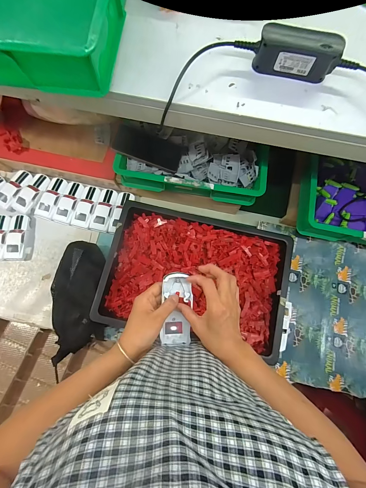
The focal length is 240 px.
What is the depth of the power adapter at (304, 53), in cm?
37.8
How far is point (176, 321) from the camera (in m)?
0.41
